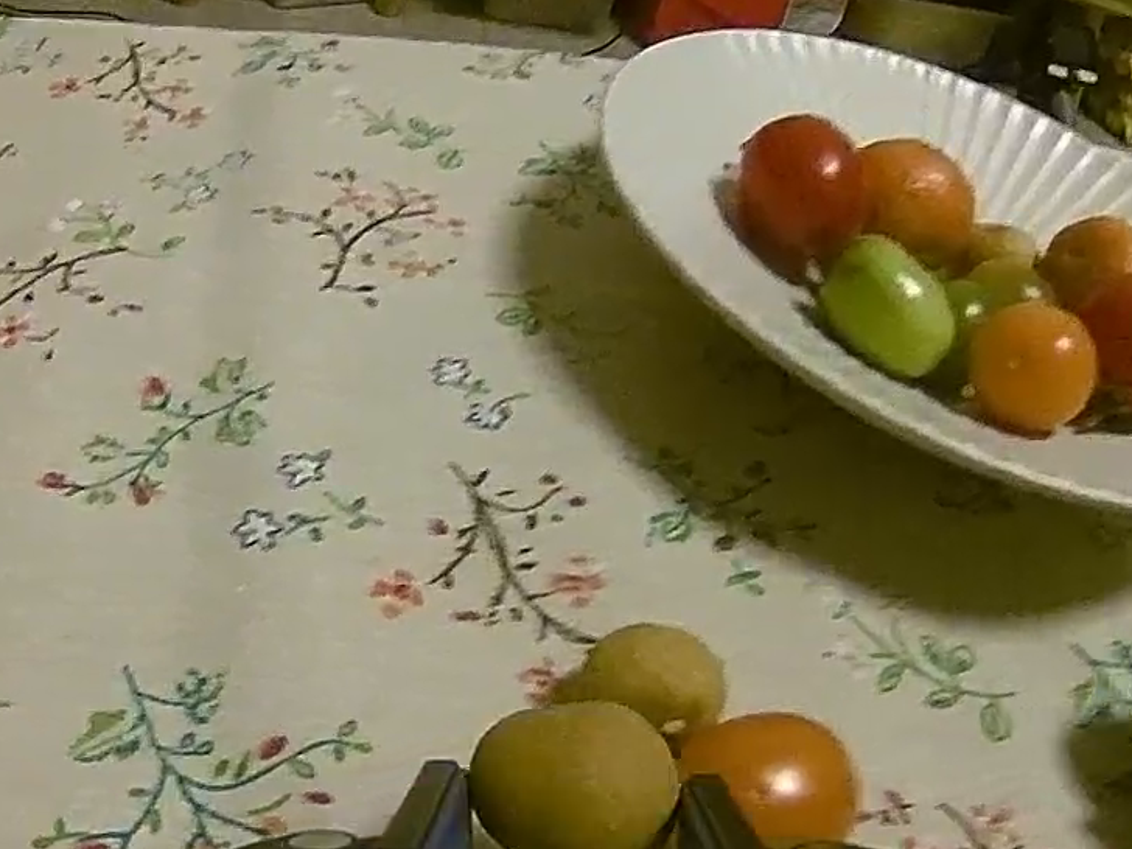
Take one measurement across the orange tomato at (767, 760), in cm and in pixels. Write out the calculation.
Real span ≈ 2.9 cm
Edges: (719, 720), (849, 829)
Apparent span = √((849 - 719)² + (829 - 720)²) = 170 px
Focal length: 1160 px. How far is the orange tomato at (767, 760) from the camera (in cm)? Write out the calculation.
Distance from the camera = focal length · real span / apparent span = 1160 · 2.9 / 170 = 19.8 cm
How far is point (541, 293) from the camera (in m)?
0.289
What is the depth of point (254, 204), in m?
0.290
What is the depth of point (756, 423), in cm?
27.5
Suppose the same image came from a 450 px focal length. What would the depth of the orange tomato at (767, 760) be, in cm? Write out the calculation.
Distance from the camera = focal length · real span / apparent span = 450 · 2.9 / 170 = 7.7 cm
